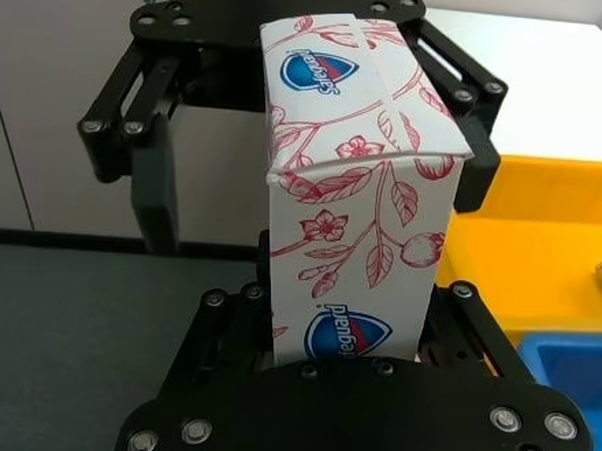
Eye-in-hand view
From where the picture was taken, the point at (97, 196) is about 46.3 in away.
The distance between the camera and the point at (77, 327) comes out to 45.4 in.
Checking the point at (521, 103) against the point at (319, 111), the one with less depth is the point at (319, 111).
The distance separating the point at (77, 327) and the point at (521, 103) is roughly 38.1 in.
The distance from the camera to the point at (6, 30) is 35.3 in.
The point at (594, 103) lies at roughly 25.7 in from the camera.
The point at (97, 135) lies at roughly 5.2 in from the camera.
